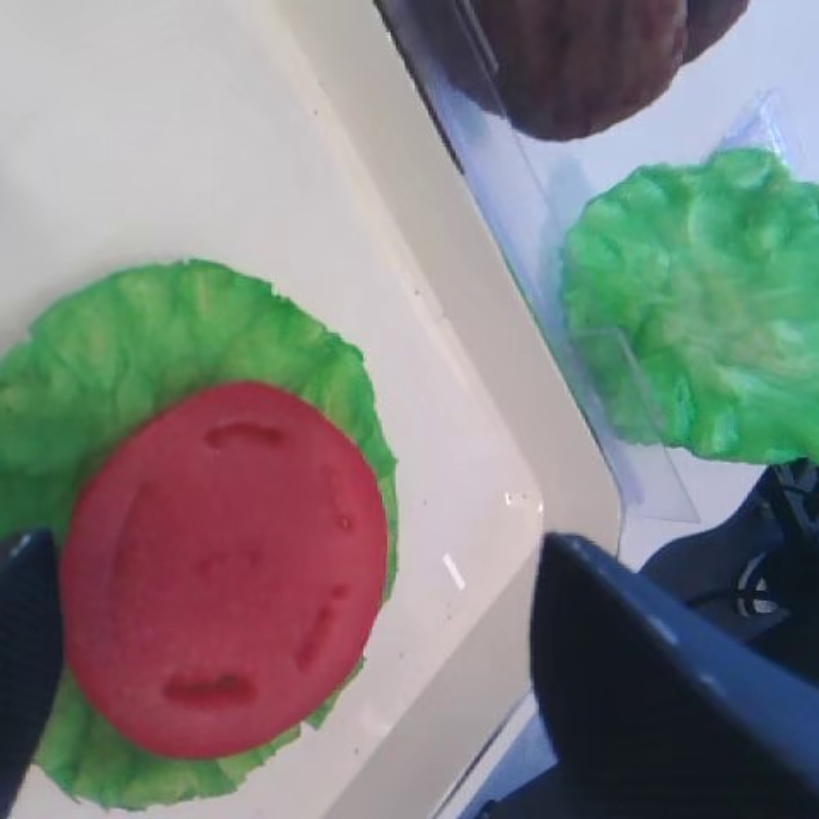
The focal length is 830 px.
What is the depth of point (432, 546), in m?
0.261
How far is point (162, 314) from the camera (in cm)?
19.2
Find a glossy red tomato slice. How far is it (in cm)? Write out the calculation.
Position in the image: (227, 553)
Opposite edges: (97, 707), (347, 441)
Size in pixels = √((347 - 97)² + (707 - 441)²) = 365 px
True size ≈ 7.8 cm
Depth = focal length × true size / size in pixels = 830 × 7.8 / 365 = 17.7 cm
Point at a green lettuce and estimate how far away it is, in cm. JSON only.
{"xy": [705, 260], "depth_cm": 26.0}
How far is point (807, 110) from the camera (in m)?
0.387
